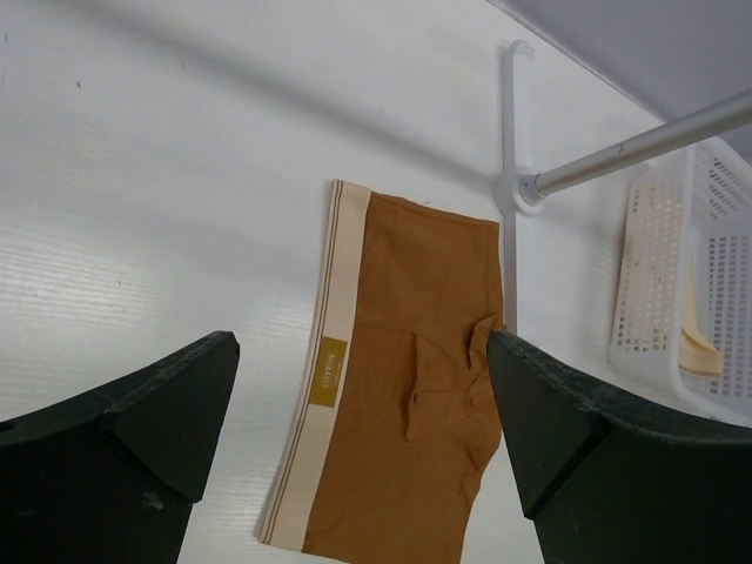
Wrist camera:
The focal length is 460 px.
Distance from the fingertips to the underwear: 297mm.
